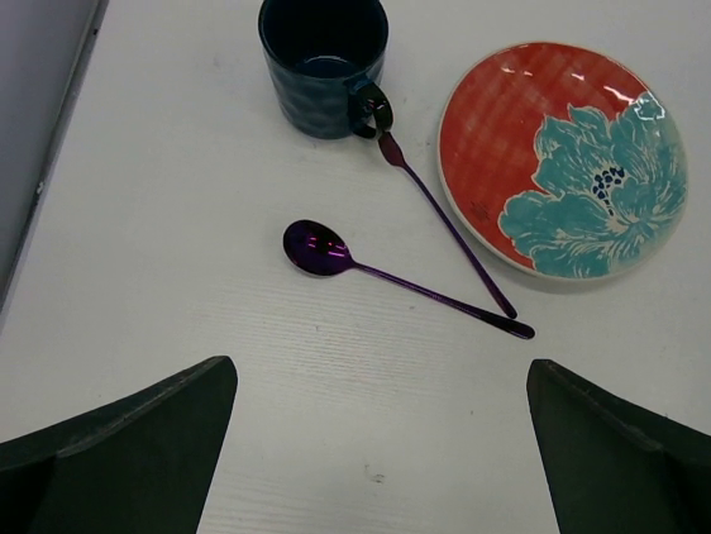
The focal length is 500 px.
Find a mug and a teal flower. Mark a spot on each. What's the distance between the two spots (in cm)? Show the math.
Mug: at (324, 44), depth ≈ 39.9 cm
Teal flower: at (611, 176), depth ≈ 41.9 cm
Gap across the image ≈ 26.3 cm
Depth gap = 41.9 − 39.9 = 2.0 cm
Distance = √(gap across the image² + depth gap²) = √(26.3² + 2.0²) = 26.4 cm
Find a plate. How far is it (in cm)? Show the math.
Pixel: (563, 158)
Edge pixels: (470, 70), (653, 253)
Size in the image = √((653 − 470)² + (253 − 70)²) = 259 px
Actual size ≈ 21.0 cm
Depth = focal length × actual size ÷ size in the image = 500 × 21.0 ÷ 259 = 40.5 cm
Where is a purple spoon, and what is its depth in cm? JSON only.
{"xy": [316, 249], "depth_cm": 36.7}
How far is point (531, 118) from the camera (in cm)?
42.2
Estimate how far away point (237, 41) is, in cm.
42.1
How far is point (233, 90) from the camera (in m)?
0.410
